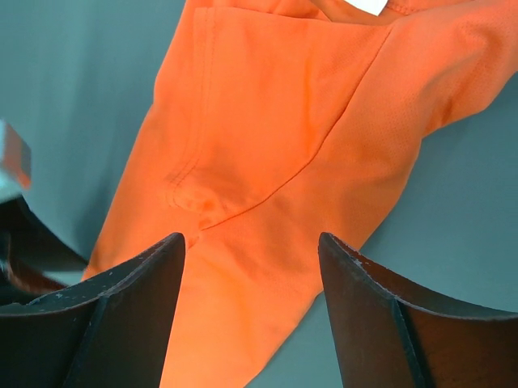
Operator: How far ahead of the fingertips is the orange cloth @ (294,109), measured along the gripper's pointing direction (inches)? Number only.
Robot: 3.9
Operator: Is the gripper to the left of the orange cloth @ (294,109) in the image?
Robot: Yes
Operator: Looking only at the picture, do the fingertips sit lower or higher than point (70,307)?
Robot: Higher
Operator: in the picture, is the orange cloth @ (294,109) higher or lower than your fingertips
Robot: Higher
